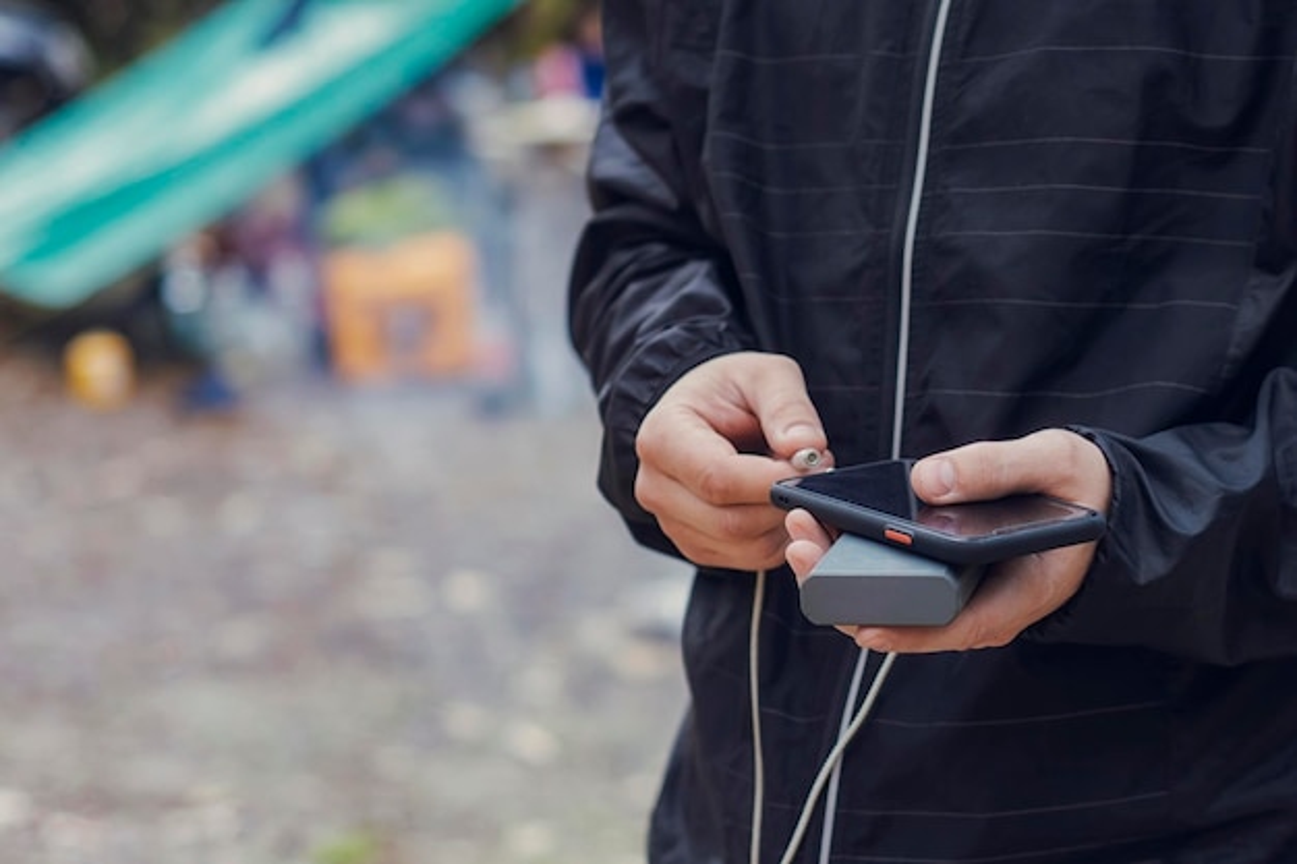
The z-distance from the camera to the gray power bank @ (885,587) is 1.13 metres.
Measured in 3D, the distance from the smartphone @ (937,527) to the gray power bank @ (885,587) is 0.03 metres.
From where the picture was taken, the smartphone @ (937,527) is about 1.14 metres away.
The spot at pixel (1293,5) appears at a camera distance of 1.22 metres.
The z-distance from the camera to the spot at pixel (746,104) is 1.37 metres.
